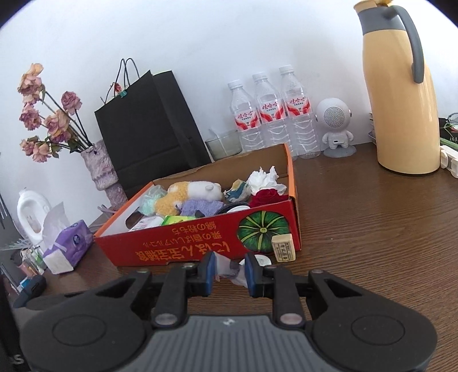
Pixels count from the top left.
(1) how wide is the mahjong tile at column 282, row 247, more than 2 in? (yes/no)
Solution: no
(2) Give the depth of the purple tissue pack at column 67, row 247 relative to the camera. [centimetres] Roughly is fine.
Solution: 38
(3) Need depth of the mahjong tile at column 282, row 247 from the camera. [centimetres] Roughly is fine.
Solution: 22
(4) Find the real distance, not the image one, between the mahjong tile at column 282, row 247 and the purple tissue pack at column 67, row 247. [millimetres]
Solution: 467
